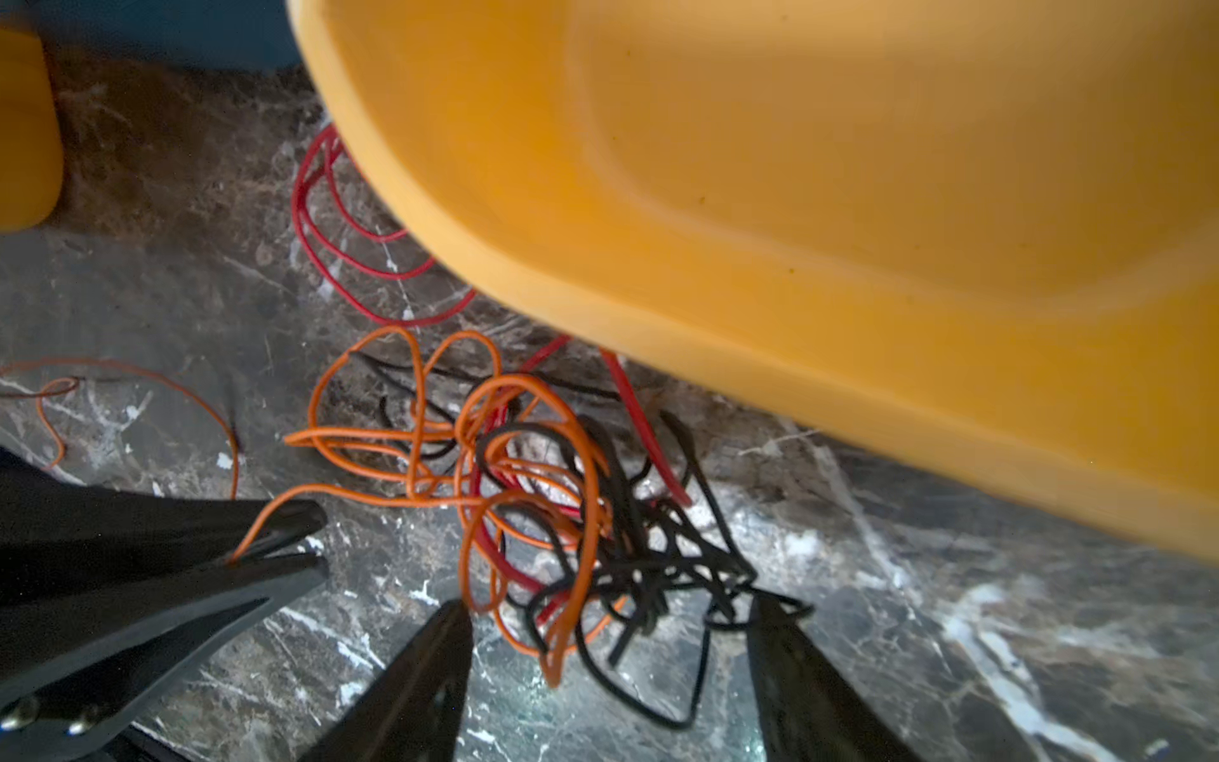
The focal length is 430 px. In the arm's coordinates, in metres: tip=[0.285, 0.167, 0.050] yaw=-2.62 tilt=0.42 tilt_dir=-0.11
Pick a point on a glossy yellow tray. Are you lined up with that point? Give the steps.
Glossy yellow tray: pixel (873, 210)
Going straight down, the gripper lands at: (621, 586)
Gap right in the image ~ 0.049 m
Gap up in the image ~ 0.083 m
Image right, in the arm's axes = (cos(yaw), sin(yaw)) = (cos(-2.62), sin(-2.62)) = (-0.867, -0.498)
Image up, in the arm's axes = (-sin(yaw), cos(yaw)) = (0.498, -0.867)
Move = gap right * image right + gap up * image up = 0.049 * (-0.867, -0.498) + 0.083 * (0.498, -0.867) = (-0.001, -0.096) m
Goal = tip + move = (0.285, 0.167) + (-0.001, -0.096) = (0.284, 0.071) m
Length of the move = sqrt((-0.001)**2 + (-0.096)**2) = 0.096 m
Lined up (within 0.02 m)? 0.096 >= 0.02, so no
